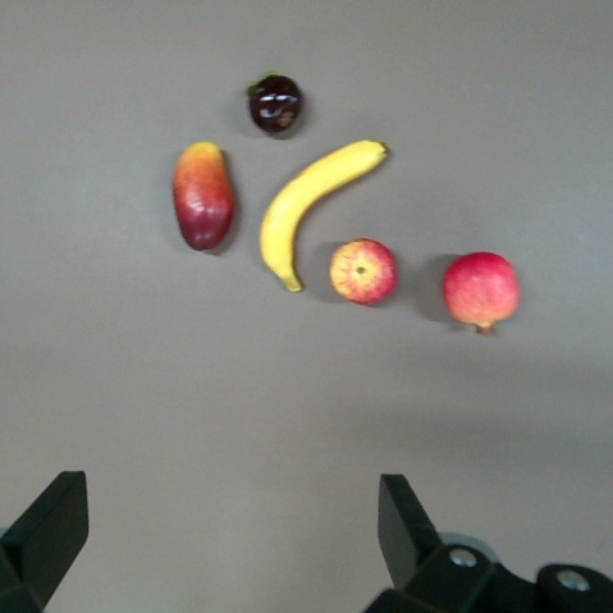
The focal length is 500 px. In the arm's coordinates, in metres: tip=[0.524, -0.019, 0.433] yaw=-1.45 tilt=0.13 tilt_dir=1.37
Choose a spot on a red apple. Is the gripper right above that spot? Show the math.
Red apple: at (362, 271)
Where the gripper would land: (300, 346)
Gap right in the image ≈ 0.070 m
Gap up in the image ≈ 0.085 m
Image right, in the arm's axes = (cos(yaw), sin(yaw)) = (cos(-1.45), sin(-1.45)) = (0.121, -0.993)
Image up, in the arm's axes = (-sin(yaw), cos(yaw)) = (0.993, 0.121)
Move = gap right × image right + gap up × image up = 0.070 × (0.121, -0.993) + 0.085 × (0.993, 0.121) = (0.093, -0.059) m
Target = tip + move = (0.524, -0.019) + (0.093, -0.059) = (0.617, -0.078) m
Length of the move = √(0.093² + (-0.059)²) = 0.110 m
Lined up (within 0.02 m)? 0.110 ≥ 0.02, so no
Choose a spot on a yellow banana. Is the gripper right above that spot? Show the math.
Yellow banana: at (294, 197)
Where the gripper would land: (300, 346)
Gap right in the image ≈ -0.001 m
Gap up in the image ≈ 0.169 m
Image right, in the arm's axes = (cos(yaw), sin(yaw)) = (cos(-1.45), sin(-1.45)) = (0.121, -0.993)
Image up, in the arm's axes = (-sin(yaw), cos(yaw)) = (0.993, 0.121)
Move = gap right × image right + gap up × image up = -0.001 × (0.121, -0.993) + 0.169 × (0.993, 0.121) = (0.168, 0.021) m
Target = tip + move = (0.524, -0.019) + (0.168, 0.021) = (0.692, 0.002) m
Length of the move = √(0.168² + 0.021²) = 0.169 m
Lined up (within 0.02 m)? 0.169 ≥ 0.02, so no
